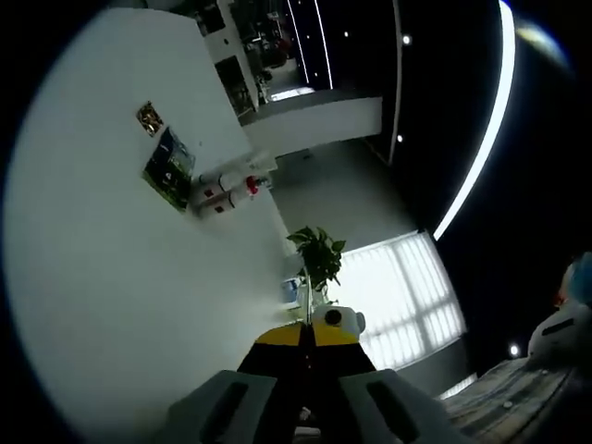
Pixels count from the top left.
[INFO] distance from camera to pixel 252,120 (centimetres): 230
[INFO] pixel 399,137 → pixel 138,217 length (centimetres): 310
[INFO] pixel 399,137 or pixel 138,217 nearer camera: pixel 138,217
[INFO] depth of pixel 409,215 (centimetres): 274
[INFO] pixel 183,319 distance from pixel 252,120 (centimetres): 272
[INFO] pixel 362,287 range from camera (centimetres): 240
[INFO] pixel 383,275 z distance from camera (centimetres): 243
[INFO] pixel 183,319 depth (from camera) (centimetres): 23
